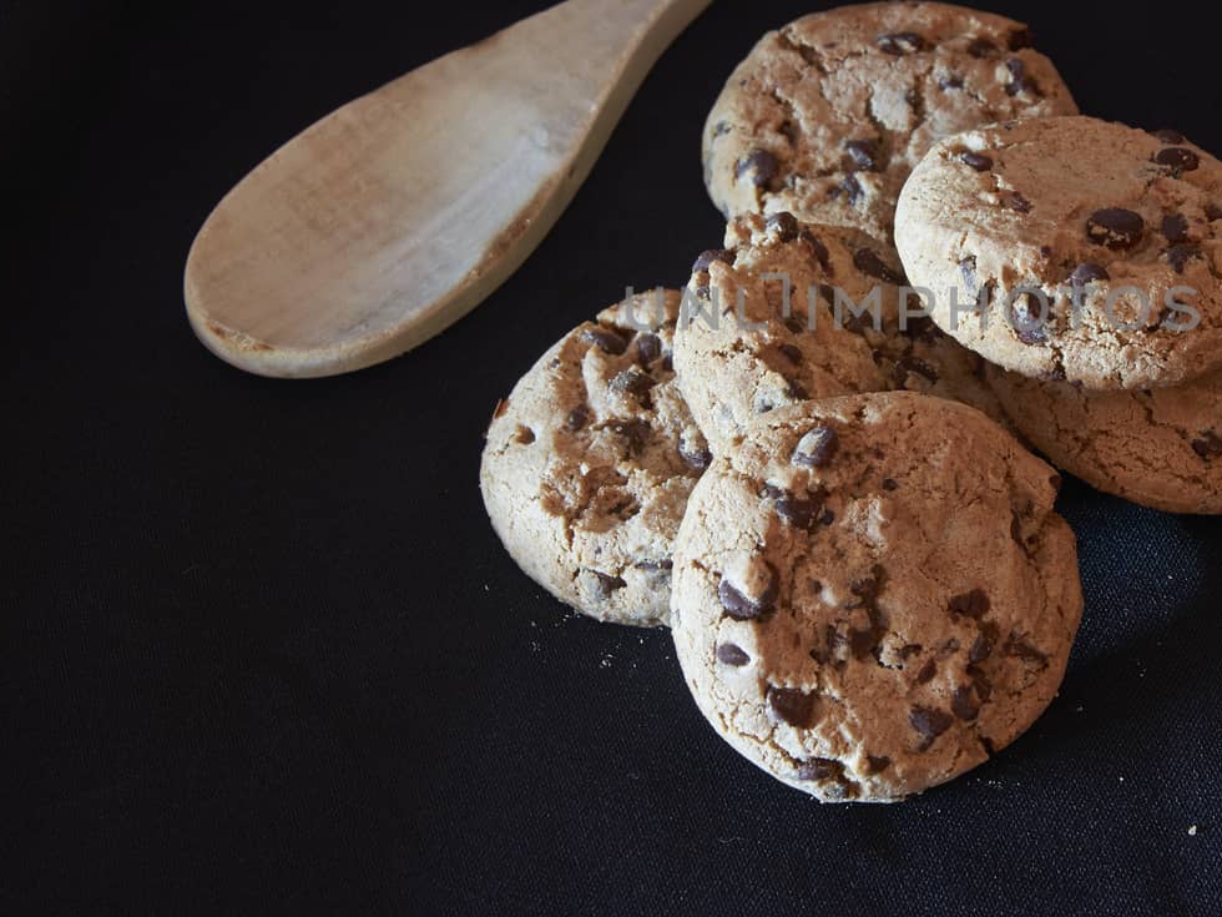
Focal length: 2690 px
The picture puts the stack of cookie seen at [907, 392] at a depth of 42.2cm.
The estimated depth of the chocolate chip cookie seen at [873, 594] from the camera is 40.5cm.
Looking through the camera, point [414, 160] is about 48.8cm away.
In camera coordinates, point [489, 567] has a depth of 44.9cm.
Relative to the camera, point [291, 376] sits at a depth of 46.6cm.
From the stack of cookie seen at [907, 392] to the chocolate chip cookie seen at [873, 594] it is 3.5cm.
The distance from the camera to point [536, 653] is 44.0cm.
